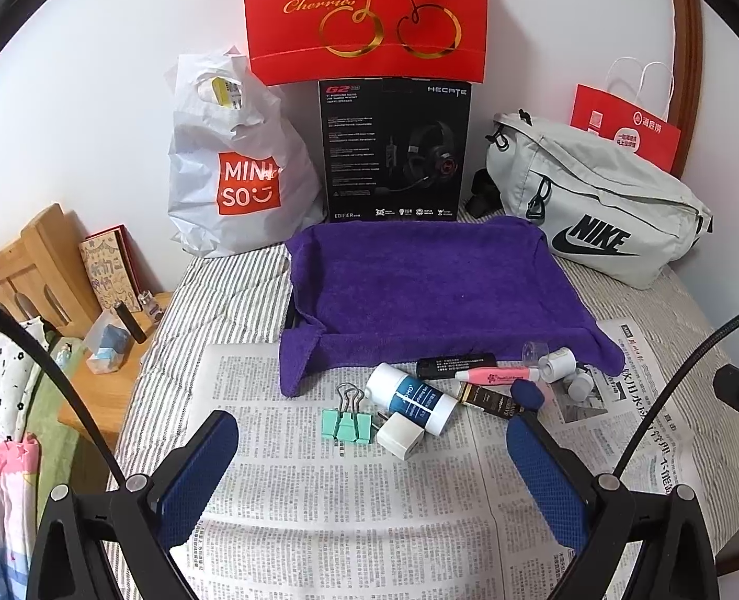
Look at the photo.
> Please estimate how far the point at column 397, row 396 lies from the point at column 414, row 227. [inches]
10.3 in.
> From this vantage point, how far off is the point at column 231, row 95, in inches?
11.1 in.
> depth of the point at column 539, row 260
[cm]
40.1 cm.
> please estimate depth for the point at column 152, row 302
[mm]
580 mm.
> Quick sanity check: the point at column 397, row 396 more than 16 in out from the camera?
No.
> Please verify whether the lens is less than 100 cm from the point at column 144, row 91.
Yes.
